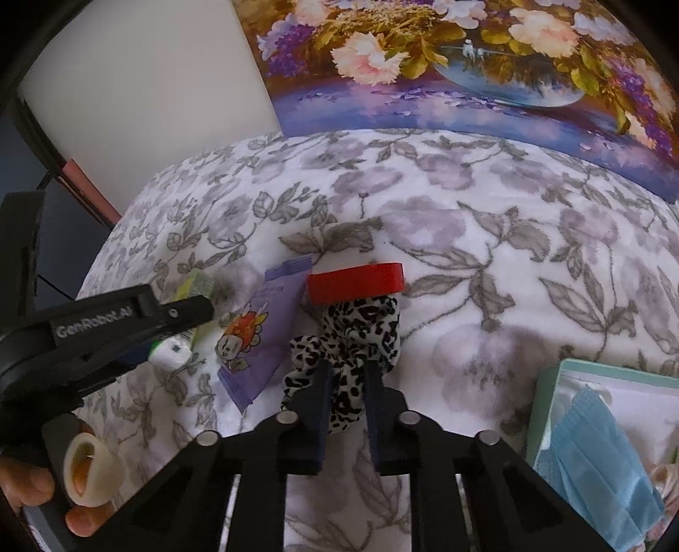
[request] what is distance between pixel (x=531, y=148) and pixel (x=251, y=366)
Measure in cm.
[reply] 32.8cm.
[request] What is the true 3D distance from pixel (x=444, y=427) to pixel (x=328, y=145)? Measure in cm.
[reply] 30.6cm.
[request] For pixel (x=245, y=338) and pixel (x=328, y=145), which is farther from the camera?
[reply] Pixel (x=328, y=145).
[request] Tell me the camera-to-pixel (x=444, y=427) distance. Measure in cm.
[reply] 12.0cm.
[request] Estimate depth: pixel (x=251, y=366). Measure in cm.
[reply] 13.7cm.
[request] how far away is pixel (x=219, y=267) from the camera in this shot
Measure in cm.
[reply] 22.9cm.
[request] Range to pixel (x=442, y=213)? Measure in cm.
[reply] 17.2cm.
